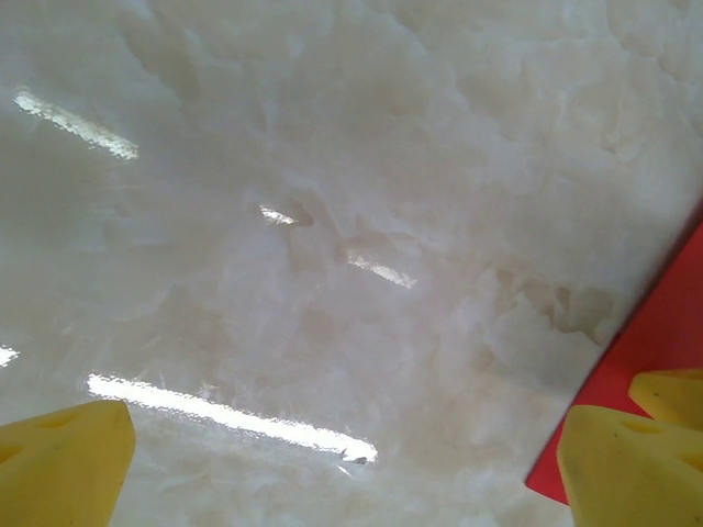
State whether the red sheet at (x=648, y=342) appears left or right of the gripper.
Going by the photo, right.
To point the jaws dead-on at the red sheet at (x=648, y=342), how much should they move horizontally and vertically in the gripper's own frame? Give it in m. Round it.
Go 0.16 metres to the right and 0.06 metres down.
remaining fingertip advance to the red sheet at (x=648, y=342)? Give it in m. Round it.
0.12 metres from the fingertips.
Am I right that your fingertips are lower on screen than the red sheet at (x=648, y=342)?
Yes.
